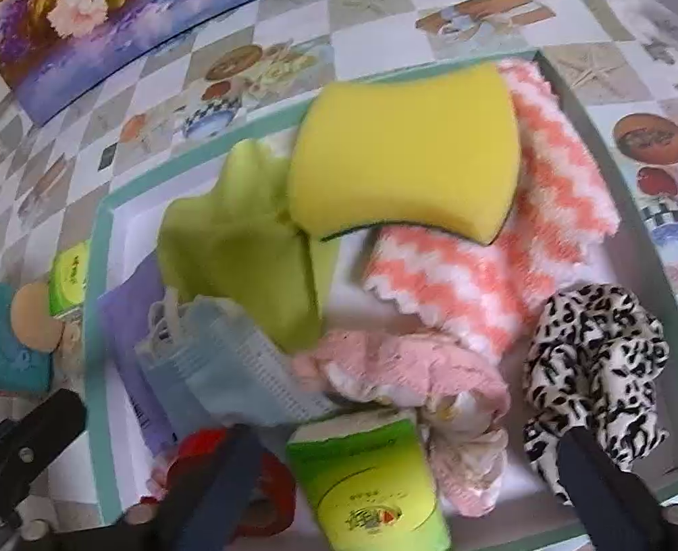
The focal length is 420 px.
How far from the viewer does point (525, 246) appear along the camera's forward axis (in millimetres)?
156

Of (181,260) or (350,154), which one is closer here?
(350,154)

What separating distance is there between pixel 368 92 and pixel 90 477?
28.4 cm

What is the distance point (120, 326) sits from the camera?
0.204 metres

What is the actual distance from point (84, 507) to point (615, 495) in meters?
0.302

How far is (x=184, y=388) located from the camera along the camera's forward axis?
0.161 meters

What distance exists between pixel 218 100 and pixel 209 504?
292 mm

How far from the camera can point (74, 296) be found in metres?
0.245

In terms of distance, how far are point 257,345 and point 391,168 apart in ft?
0.299

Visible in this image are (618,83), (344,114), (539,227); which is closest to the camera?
(539,227)

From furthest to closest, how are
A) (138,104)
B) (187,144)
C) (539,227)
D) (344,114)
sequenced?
(138,104) > (187,144) > (344,114) > (539,227)

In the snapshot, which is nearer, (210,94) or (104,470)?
(104,470)

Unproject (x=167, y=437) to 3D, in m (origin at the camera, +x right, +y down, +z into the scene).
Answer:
(-0.094, 0.083, 0.196)

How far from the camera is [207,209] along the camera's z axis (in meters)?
0.211

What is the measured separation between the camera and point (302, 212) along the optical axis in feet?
0.596

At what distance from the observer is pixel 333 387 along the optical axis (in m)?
0.151

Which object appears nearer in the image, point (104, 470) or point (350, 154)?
point (350, 154)

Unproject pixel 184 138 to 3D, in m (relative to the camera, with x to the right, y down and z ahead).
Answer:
(-0.121, -0.105, 0.290)

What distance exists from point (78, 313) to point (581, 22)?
42.8 cm

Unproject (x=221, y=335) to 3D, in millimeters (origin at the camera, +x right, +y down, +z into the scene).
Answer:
(-49, 24, 167)

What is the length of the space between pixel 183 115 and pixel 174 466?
260mm

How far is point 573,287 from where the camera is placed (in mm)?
164

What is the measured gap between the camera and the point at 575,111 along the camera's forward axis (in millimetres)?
171
